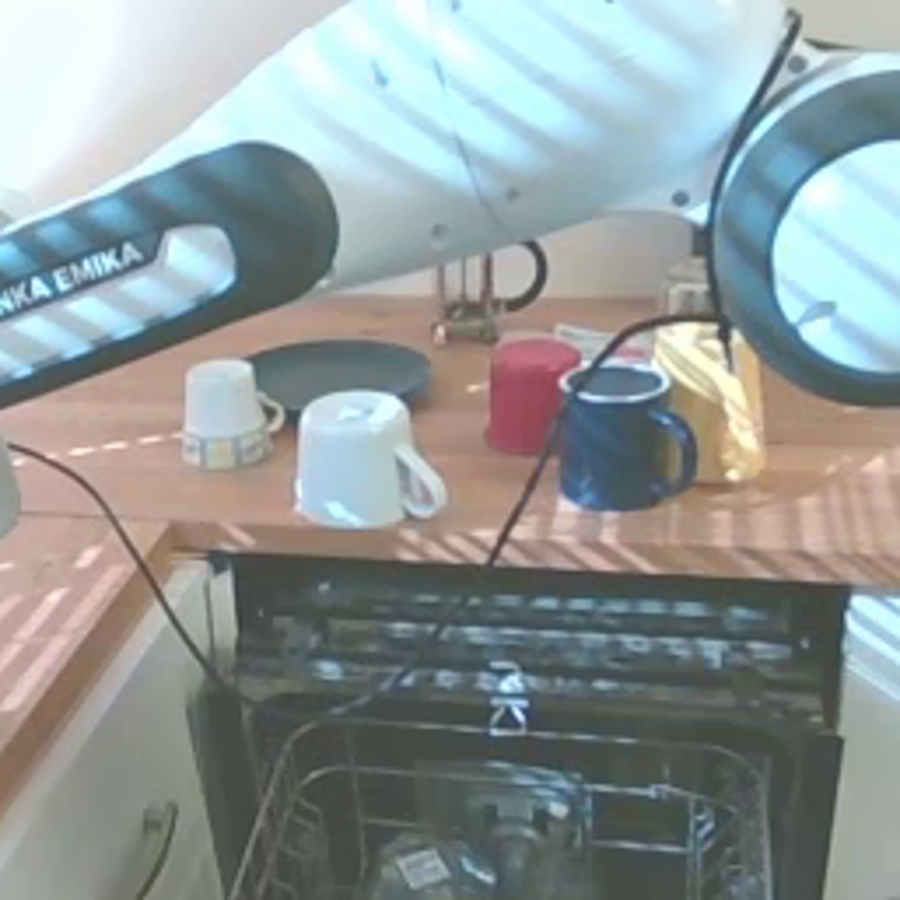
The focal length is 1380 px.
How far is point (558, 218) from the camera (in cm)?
51.5
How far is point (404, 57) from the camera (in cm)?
48.6
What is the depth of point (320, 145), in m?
0.490
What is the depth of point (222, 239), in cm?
48.9
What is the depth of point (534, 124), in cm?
47.8
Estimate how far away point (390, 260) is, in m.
0.517
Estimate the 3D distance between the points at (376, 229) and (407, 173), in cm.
2.3
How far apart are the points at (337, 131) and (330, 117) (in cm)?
0.6
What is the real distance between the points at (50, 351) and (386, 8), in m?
0.175
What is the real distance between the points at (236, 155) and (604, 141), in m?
0.128
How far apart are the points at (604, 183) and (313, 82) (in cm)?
11.0
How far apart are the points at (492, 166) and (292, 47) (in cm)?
9.1
